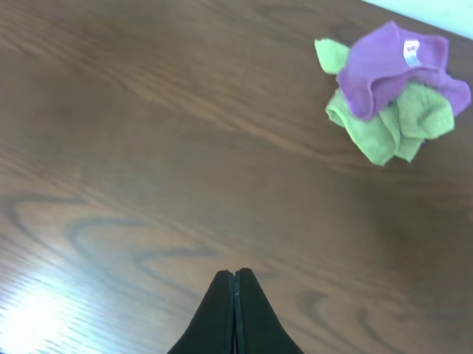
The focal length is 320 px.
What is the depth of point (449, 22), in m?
0.59
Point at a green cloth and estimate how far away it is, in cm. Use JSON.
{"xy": [415, 119], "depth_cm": 48.5}
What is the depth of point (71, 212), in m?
0.44
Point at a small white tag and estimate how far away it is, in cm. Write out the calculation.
Pixel: (411, 44)
Endpoints: (411, 40), (412, 66)
Size in the image = √((412 - 411)² + (66 - 40)²) = 26 px
True size ≈ 3.7 cm
Depth = focal length × true size / size in the image = 320 × 3.7 / 26 = 45.5 cm
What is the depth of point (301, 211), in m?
0.47
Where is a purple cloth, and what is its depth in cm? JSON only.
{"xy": [388, 62], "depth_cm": 46.2}
